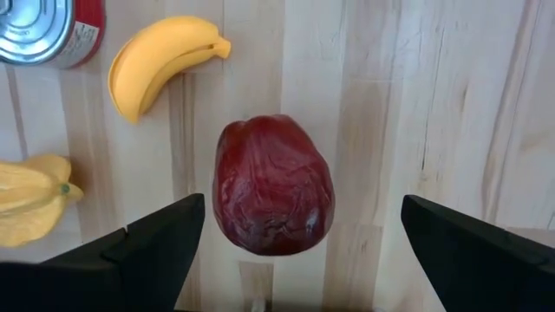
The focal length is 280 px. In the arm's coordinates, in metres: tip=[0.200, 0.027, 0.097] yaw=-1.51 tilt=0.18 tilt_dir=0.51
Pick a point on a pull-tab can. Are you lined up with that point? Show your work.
Pull-tab can: pixel (50, 29)
Where the gripper would land: (303, 171)
Offset right in the image ≈ -0.165 m
Offset up in the image ≈ 0.086 m
Image right, in the arm's axes = (cos(yaw), sin(yaw)) = (cos(-1.51), sin(-1.51)) = (0.061, -0.998)
Image up, in the arm's axes = (-sin(yaw), cos(yaw)) = (0.998, 0.061)
Move = offset right × image right + offset up × image up = -0.165 × (0.061, -0.998) + 0.086 × (0.998, 0.061) = (0.076, 0.170) m
Target = tip + move = (0.200, 0.027) + (0.076, 0.170) = (0.276, 0.197) m
Length of the move = √(0.076² + 0.170²) = 0.186 m
Lined up (within 0.02 m)? 0.186 ≥ 0.02, so no
